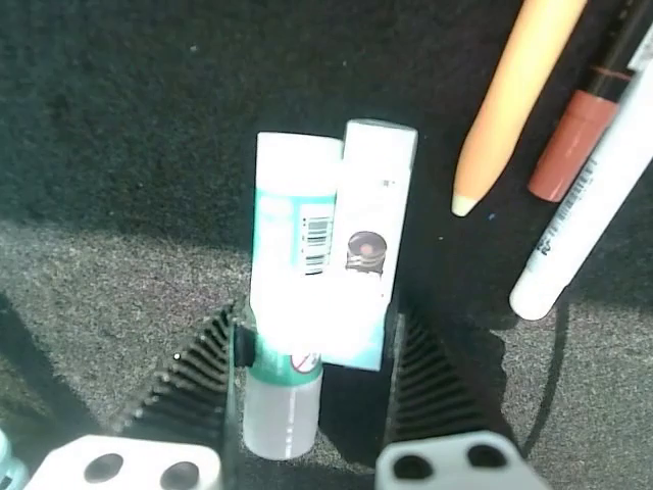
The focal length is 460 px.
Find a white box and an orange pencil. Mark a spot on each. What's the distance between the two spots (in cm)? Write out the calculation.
White box: pixel (372, 265), depth ≈ 11.6 cm
Orange pencil: pixel (510, 102), depth ≈ 10.2 cm
Offset in the image plane ≈ 4.7 cm
Depth offset = 11.6 - 10.2 = 1.4 cm
Total distance = √(offset in the image plane² + depth offset²) = √(4.7² + 1.4²) = 4.9 cm
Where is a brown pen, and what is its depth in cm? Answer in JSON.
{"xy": [576, 134], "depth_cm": 10.7}
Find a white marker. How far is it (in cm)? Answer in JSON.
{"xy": [587, 214], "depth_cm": 11.5}
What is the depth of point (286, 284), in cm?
11.6
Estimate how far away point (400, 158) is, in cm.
10.9
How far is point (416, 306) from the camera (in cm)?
14.1
